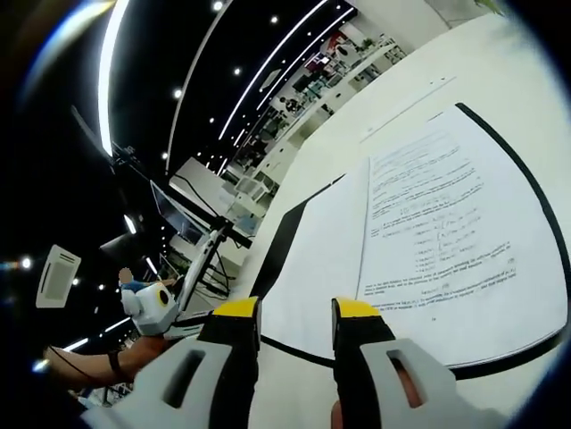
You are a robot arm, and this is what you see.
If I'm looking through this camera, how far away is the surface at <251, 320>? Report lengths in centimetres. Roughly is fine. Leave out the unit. 7
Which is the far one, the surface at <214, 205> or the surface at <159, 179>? surface at <214, 205>
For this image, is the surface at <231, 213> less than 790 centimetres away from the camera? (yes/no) Yes
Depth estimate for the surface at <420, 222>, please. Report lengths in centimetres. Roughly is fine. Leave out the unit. 15
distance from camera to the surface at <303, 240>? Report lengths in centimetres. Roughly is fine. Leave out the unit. 33
